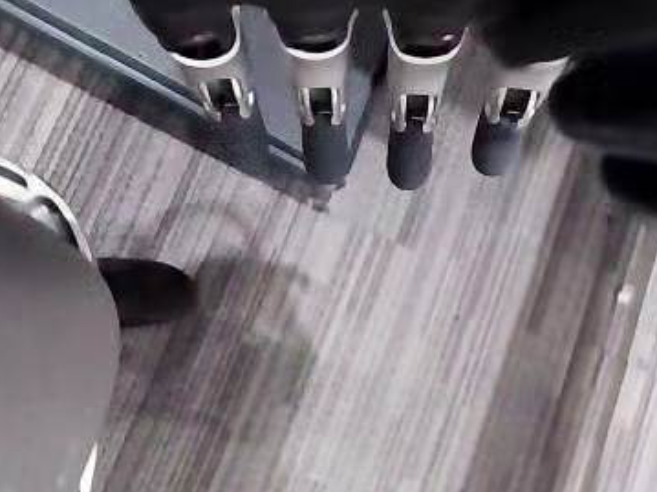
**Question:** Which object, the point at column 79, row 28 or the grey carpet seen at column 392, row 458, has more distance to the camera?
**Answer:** The grey carpet seen at column 392, row 458

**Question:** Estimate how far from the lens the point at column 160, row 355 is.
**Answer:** 58.5 centimetres

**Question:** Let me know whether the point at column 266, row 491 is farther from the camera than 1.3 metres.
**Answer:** No

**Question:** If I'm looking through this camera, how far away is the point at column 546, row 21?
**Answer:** 6.7 centimetres

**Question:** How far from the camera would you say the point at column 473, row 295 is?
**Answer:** 70.7 centimetres

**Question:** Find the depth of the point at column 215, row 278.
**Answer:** 61.1 centimetres

